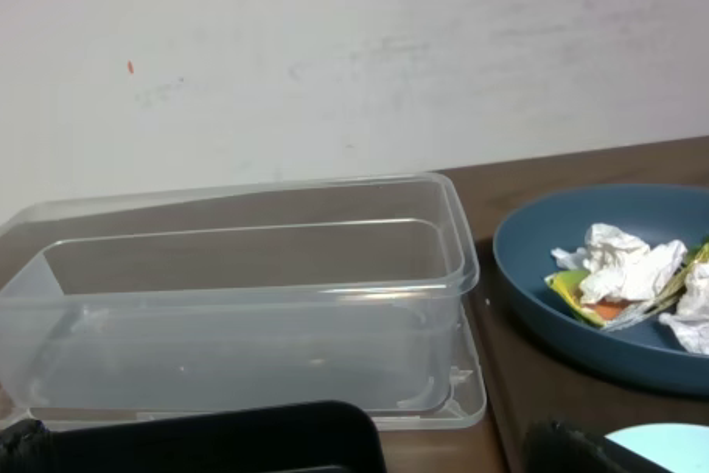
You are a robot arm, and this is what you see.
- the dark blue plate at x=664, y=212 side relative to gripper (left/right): right
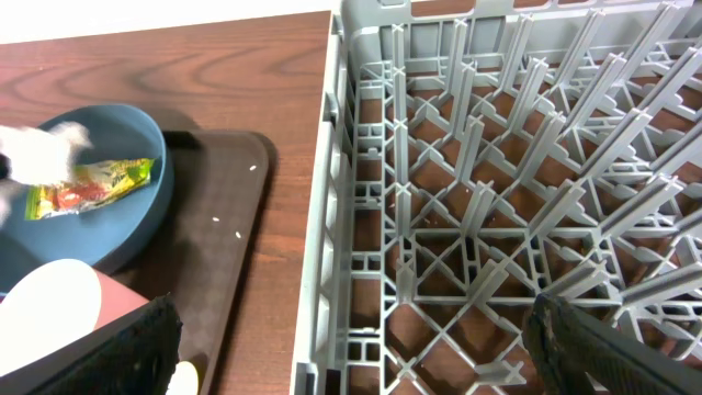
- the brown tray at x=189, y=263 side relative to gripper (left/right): left
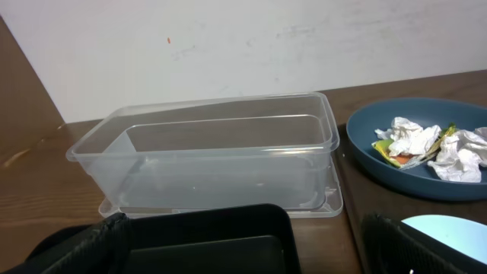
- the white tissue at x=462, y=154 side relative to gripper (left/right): right
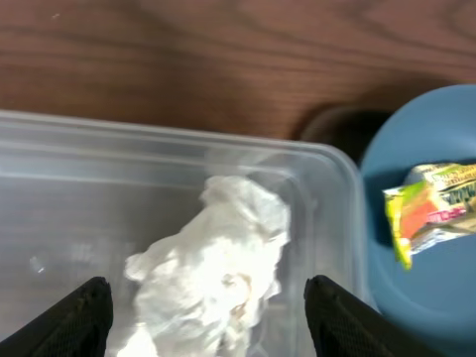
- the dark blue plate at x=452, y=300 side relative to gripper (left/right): right
